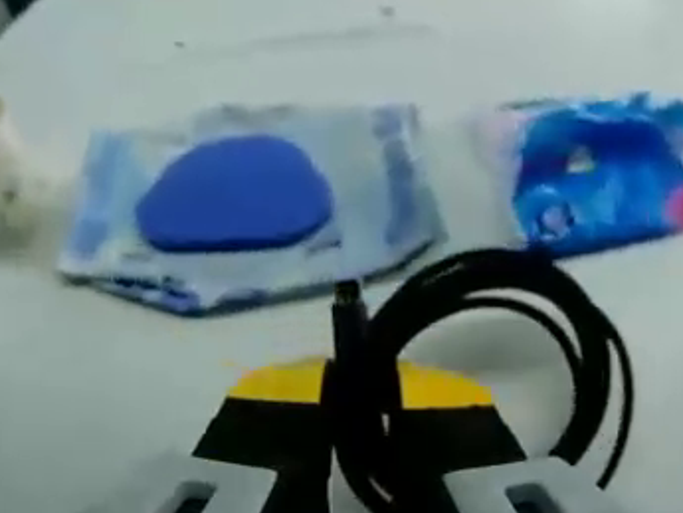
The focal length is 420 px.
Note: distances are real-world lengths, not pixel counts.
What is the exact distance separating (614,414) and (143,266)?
0.237m

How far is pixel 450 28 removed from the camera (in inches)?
11.65

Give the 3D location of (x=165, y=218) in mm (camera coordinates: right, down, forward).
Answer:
(-96, -18, 214)

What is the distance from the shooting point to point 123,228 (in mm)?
221

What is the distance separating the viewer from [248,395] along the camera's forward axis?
95mm

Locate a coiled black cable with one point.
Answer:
(491, 319)

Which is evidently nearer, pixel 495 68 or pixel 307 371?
pixel 307 371

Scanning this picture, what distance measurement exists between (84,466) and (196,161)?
182 millimetres

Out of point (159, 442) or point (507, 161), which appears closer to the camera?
point (159, 442)

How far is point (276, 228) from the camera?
0.668 feet

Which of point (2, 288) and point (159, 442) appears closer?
point (159, 442)

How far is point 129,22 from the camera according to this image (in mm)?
394

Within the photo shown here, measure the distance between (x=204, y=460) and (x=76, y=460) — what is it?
151 mm

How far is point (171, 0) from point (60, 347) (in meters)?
0.419

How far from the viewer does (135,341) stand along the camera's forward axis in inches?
7.55

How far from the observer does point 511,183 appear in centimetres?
18.2

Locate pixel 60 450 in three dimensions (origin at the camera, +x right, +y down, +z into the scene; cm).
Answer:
(-14.0, 10.6, 16.2)

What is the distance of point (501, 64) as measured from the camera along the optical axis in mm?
266

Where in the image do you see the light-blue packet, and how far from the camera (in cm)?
[244,201], 21.3 cm
